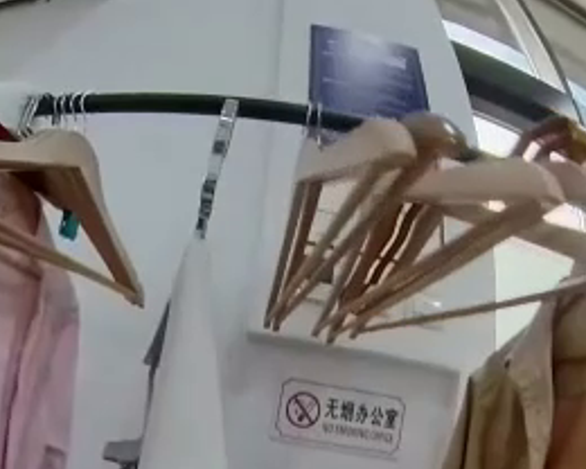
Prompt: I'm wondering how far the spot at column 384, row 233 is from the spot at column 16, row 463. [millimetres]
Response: 525 mm

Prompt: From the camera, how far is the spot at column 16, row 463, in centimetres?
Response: 24.0 cm

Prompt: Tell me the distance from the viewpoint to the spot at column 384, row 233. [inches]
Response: 17.1 in

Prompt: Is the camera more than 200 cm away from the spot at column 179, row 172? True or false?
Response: false

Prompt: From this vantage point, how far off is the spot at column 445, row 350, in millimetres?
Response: 667 mm

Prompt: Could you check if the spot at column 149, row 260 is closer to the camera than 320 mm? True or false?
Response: false

